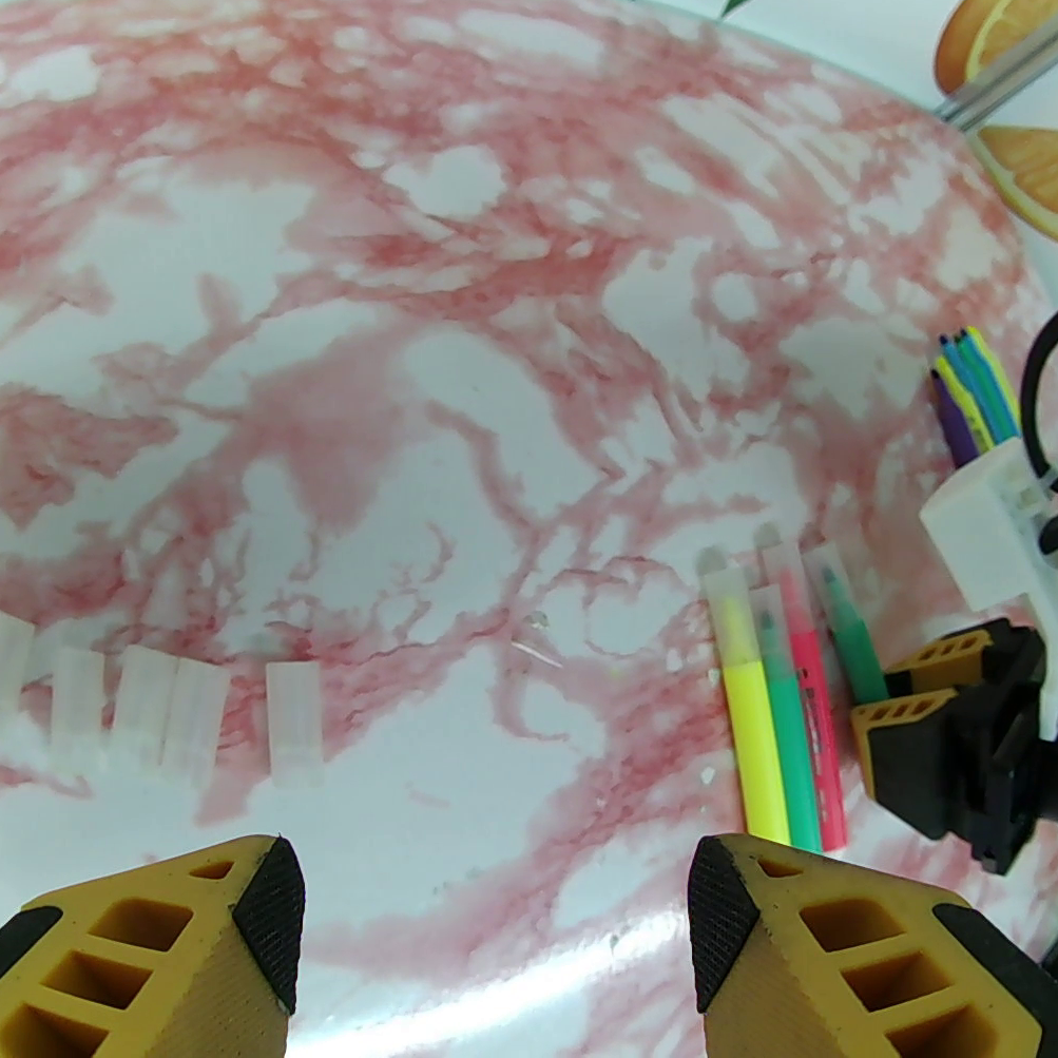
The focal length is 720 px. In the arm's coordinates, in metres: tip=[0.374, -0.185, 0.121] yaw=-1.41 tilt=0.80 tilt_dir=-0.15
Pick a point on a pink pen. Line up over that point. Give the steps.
Pink pen: pixel (785, 564)
Where the gripper would land: (335, 783)
Offset right in the picture ≈ 0.166 m
Offset up in the picture ≈ 0.074 m
Picture right, in the arm's axes = (cos(yaw), sin(yaw)) = (cos(-1.41), sin(-1.41)) = (0.160, -0.987)
Picture up, in the arm's axes = (-sin(yaw), cos(yaw)) = (0.987, 0.160)
Move = offset right · picture right + offset up · picture up = 0.166 · (0.160, -0.987) + 0.074 · (0.987, 0.160) = (0.100, -0.152) m
Goal = tip + move = (0.374, -0.185) + (0.100, -0.152) = (0.474, -0.337) m
Length of the move = √(0.100² + (-0.152)²) = 0.182 m
Lined up already (within 0.02 m)? 0.182 ≥ 0.02, so no
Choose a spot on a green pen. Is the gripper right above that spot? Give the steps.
Green pen: pixel (766, 602)
Where the gripper would land: (335, 783)
Offset right in the picture ≈ 0.148 m
Offset up in the picture ≈ 0.058 m
Picture right, in the arm's axes = (cos(yaw), sin(yaw)) = (cos(-1.41), sin(-1.41)) = (0.160, -0.987)
Picture up, in the arm's axes = (-sin(yaw), cos(yaw)) = (0.987, 0.160)
Move = offset right · picture right + offset up · picture up = 0.148 · (0.160, -0.987) + 0.058 · (0.987, 0.160) = (0.081, -0.137) m
Goal = tip + move = (0.374, -0.185) + (0.081, -0.137) = (0.455, -0.322) m
Length of the move = √(0.081² + (-0.137)²) = 0.159 m
Lined up (within 0.02 m)? 0.159 ≥ 0.02, so no
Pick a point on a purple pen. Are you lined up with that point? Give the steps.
Purple pen: pixel (954, 425)
Where the gripper would land: (335, 783)
Offset right in the picture ≈ 0.323 m
Offset up in the picture ≈ 0.162 m
Picture right, in the arm's axes = (cos(yaw), sin(yaw)) = (cos(-1.41), sin(-1.41)) = (0.160, -0.987)
Picture up, in the arm's axes = (-sin(yaw), cos(yaw)) = (0.987, 0.160)
Move = offset right · picture right + offset up · picture up = 0.323 · (0.160, -0.987) + 0.162 · (0.987, 0.160) = (0.212, -0.293) m
Goal = tip + move = (0.374, -0.185) + (0.212, -0.293) = (0.586, -0.478) m
Length of the move = √(0.212² + (-0.293)²) = 0.362 m
Lined up (within 0.02 m)? 0.362 ≥ 0.02, so no
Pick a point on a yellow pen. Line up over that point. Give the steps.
Yellow pen: pixel (724, 587)
Where the gripper would land: (335, 783)
Offset right in the picture ≈ 0.134 m
Offset up in the picture ≈ 0.064 m
Picture right, in the arm's axes = (cos(yaw), sin(yaw)) = (cos(-1.41), sin(-1.41)) = (0.160, -0.987)
Picture up, in the arm's axes = (-sin(yaw), cos(yaw)) = (0.987, 0.160)
Move = offset right · picture right + offset up · picture up = 0.134 · (0.160, -0.987) + 0.064 · (0.987, 0.160) = (0.085, -0.122) m
Goal = tip + move = (0.374, -0.185) + (0.085, -0.122) = (0.459, -0.307) m
Length of the move = √(0.085² + (-0.122)²) = 0.149 m
Lined up already (within 0.02 m)? 0.149 ≥ 0.02, so no
